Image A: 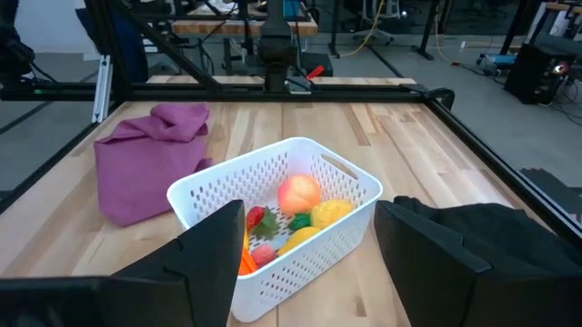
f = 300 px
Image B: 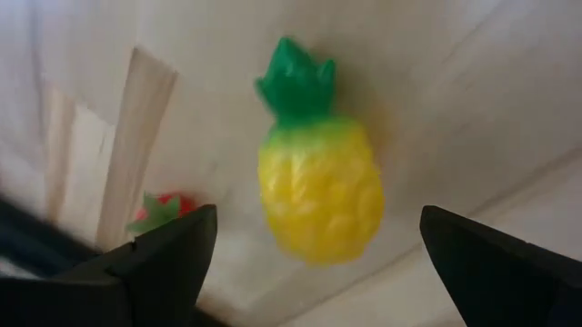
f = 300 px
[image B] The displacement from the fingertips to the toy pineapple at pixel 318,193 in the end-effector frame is 0.1 cm to the left, 1.2 cm up and 0.4 cm back.
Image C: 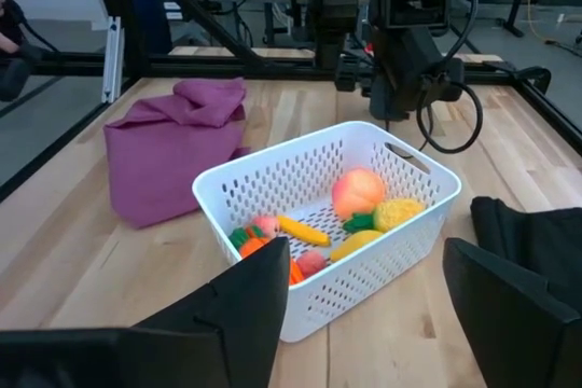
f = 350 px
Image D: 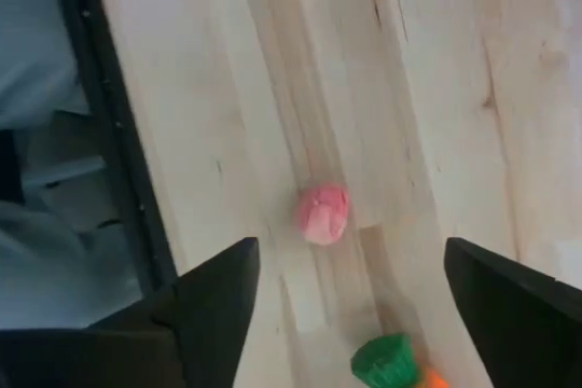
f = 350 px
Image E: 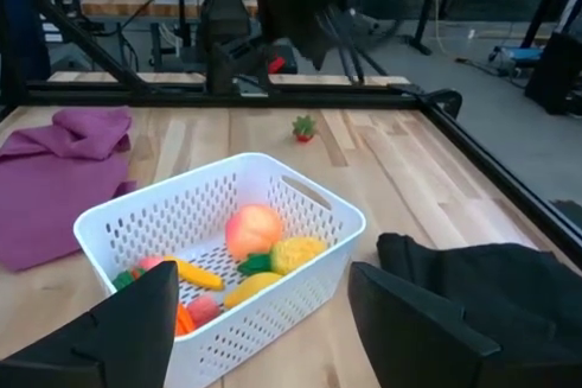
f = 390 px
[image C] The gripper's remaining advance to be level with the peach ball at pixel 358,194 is 23.2 cm.
